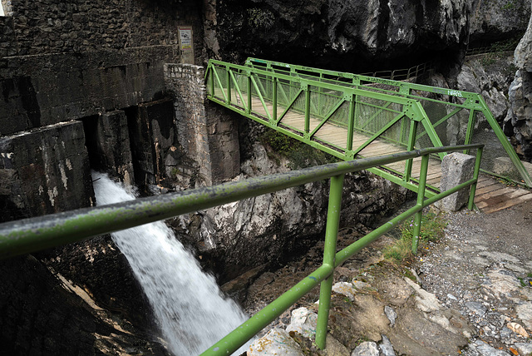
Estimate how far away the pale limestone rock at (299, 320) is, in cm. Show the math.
Edge pixels: (286, 326), (315, 333)
True size ≈ 15.3 cm
Size in the image = √((315 − 286)² + (333 − 326)²) = 30 px
Focal length ≈ 360 px
Depth = focal length × true size ÷ size in the image = 360 × 15.3 ÷ 30 = 183.6 cm
